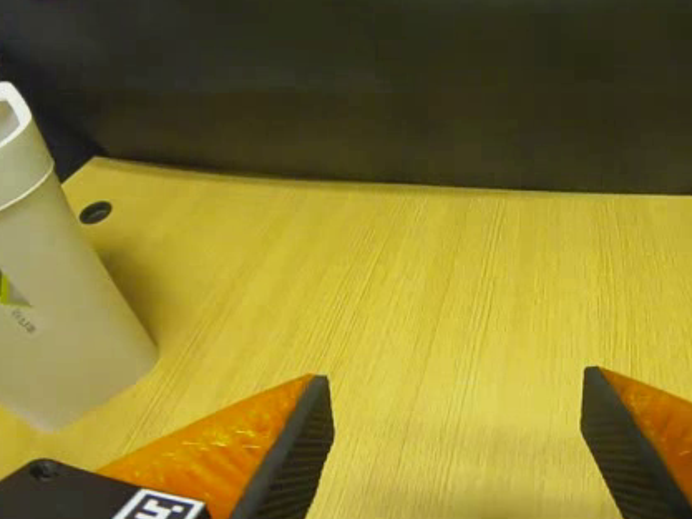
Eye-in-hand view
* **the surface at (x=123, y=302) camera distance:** 18.6 in.
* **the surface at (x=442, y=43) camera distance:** 18.3 in.
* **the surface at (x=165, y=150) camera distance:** 28.8 in.
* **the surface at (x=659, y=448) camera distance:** 3.9 in.
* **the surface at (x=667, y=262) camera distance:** 18.9 in.
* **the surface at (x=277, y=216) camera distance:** 25.9 in.
